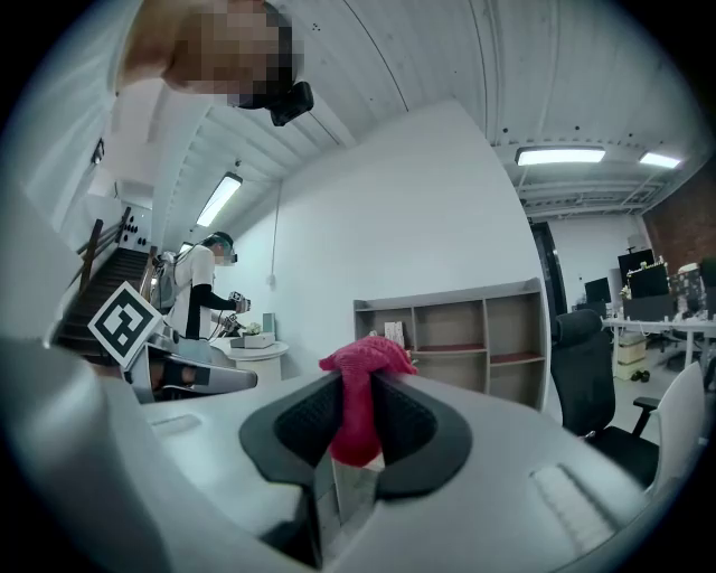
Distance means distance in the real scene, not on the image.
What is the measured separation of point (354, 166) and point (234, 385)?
1.58 metres

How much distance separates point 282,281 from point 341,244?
684mm

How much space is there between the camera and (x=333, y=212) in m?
1.28

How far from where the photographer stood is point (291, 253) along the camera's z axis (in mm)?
1459

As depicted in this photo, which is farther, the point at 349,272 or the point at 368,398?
the point at 349,272

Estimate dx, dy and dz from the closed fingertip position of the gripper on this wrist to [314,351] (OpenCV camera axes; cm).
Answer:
(-30.9, 43.1, 105.8)

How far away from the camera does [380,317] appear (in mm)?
958

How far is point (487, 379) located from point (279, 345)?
1.26m

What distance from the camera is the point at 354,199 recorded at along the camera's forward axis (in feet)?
3.93

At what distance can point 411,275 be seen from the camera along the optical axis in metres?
0.91

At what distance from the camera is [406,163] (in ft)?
3.36

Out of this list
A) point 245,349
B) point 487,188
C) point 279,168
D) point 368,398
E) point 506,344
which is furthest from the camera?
point 279,168

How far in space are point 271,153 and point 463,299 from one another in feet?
7.20

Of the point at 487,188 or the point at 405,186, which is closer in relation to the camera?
the point at 487,188

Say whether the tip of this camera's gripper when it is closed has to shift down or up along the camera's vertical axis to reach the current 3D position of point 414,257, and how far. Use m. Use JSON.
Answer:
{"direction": "up", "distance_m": 0.208}

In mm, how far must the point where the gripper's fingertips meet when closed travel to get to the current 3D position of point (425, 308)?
828

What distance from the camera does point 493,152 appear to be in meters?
0.73

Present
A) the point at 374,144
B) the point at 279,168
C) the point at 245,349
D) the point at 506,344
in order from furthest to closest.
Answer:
1. the point at 279,168
2. the point at 374,144
3. the point at 245,349
4. the point at 506,344

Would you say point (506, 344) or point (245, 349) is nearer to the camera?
point (506, 344)

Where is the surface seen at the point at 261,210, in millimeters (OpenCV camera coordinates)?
(-1286, -989, 1959)

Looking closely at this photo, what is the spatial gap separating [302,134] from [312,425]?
2.07 metres

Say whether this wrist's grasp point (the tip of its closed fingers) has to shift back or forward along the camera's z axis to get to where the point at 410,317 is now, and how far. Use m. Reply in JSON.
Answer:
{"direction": "forward", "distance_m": 0.772}

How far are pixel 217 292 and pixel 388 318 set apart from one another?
115.98 inches

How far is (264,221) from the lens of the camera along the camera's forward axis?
1.85m

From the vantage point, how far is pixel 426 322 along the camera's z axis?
83.4 cm

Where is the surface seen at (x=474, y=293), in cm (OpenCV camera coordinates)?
(56.7, 4.0, 72.9)

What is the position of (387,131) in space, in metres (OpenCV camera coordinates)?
(0.253, -1.332, 1.154)
